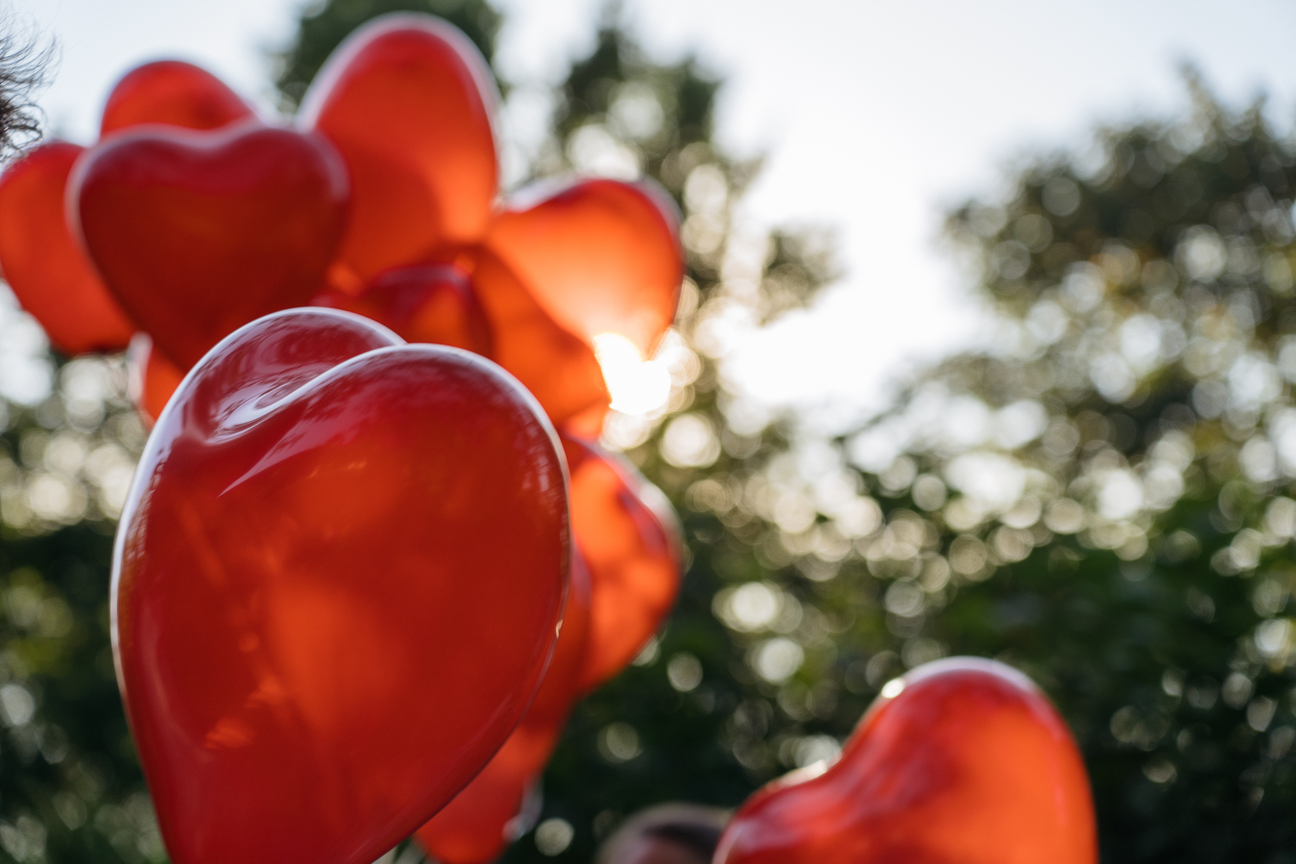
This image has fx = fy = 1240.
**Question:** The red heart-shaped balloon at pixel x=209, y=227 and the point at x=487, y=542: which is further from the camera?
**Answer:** the red heart-shaped balloon at pixel x=209, y=227

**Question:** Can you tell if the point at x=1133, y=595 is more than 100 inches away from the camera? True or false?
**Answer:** false

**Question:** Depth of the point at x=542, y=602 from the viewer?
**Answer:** approx. 90.8 centimeters

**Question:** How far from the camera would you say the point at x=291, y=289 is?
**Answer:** approx. 126.8 centimeters

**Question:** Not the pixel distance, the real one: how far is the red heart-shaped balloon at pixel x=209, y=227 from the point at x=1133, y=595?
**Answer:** approx. 126.5 centimeters

